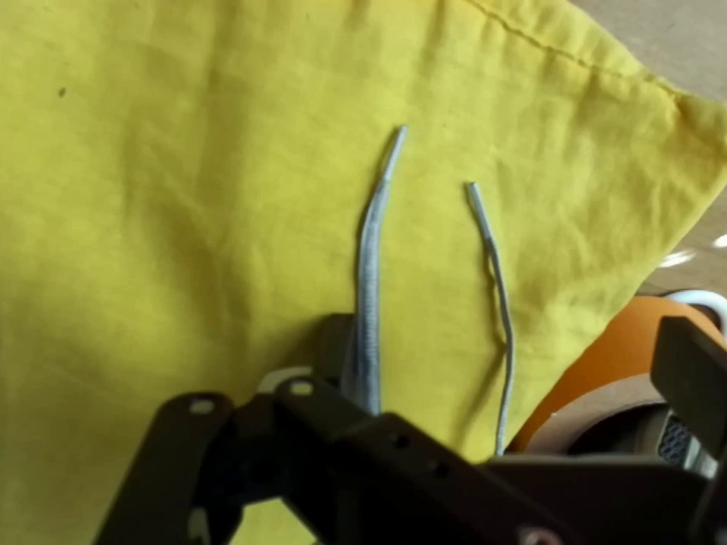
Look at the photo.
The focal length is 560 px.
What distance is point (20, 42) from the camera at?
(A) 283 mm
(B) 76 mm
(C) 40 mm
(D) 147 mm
D
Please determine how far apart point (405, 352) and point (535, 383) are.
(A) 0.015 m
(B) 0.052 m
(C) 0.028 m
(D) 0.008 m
B
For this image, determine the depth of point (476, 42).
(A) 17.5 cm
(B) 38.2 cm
A
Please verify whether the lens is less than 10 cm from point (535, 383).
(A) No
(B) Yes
A
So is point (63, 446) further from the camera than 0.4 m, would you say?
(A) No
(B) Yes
A
